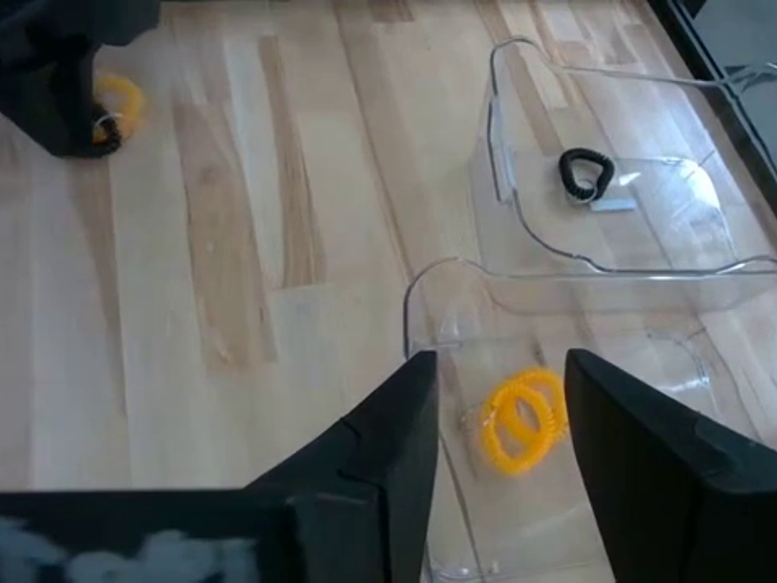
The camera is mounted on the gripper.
[request] how far to strafe and how far to raise or lower to aim at the sorted orange keychain @ (522, 420)
(Unit: cm) Just the number. Count left and up as positive.
[reply] (-2.8, -14.5)
[request] The sorted orange keychain @ (522, 420): still ahead of the fingertips after they advance 30 cm in the direction they face? (Y/N)
[reply] N
